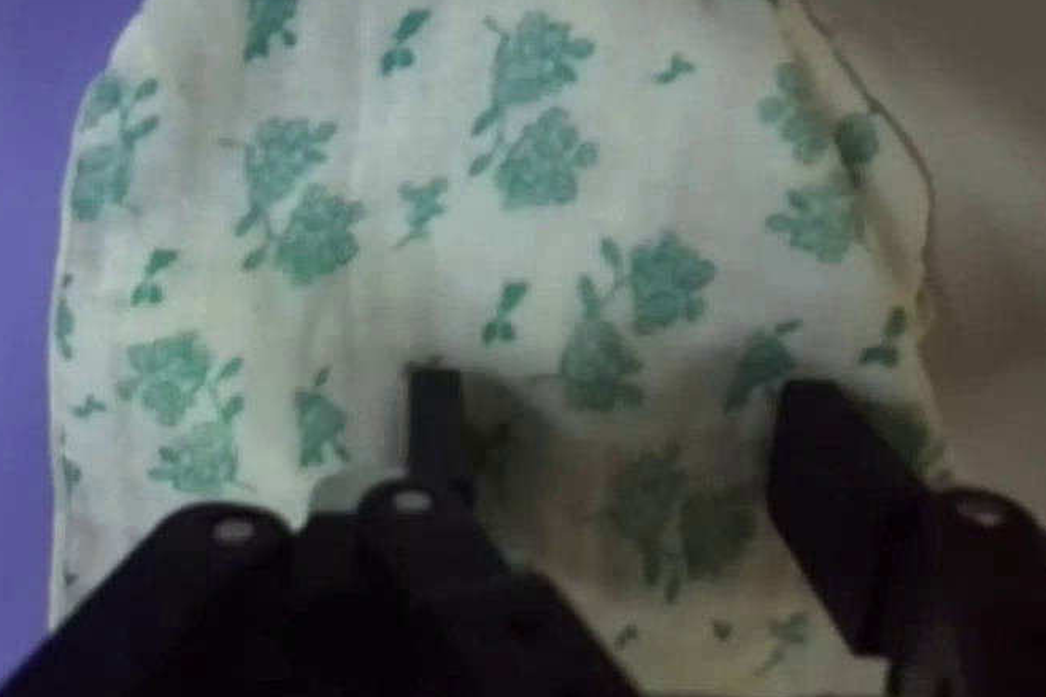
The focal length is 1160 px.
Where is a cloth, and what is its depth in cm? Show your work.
Location: (483, 140)
Endpoints: (62, 227), (920, 338)
Span in the image = sqrt((920 - 62)**2 + (338 - 227)**2) = 865 px
Actual span ~ 12.5 cm
Distance = focal length * actual span / span in the image = 1160 * 12.5 / 865 = 16.8 cm
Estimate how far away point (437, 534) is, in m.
0.119
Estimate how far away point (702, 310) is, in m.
0.163
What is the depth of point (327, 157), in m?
0.171
